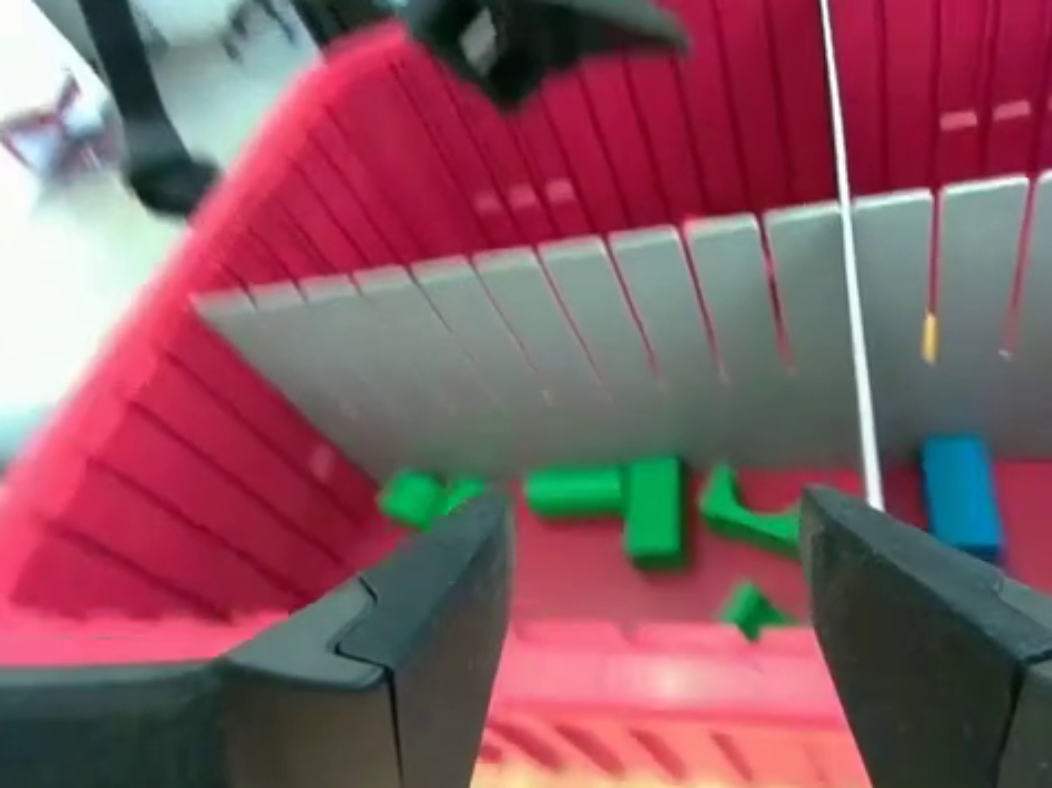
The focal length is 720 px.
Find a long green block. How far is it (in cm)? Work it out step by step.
Location: (655, 529)
Edge pixels: (654, 458), (654, 569)
Apparent size = 569 - 458 = 111 px
True size ≈ 6.0 cm
Distance = focal length * true size / apparent size = 720 * 6.0 / 111 = 38.9 cm
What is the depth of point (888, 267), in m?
0.270
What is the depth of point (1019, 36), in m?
0.403
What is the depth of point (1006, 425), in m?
0.339
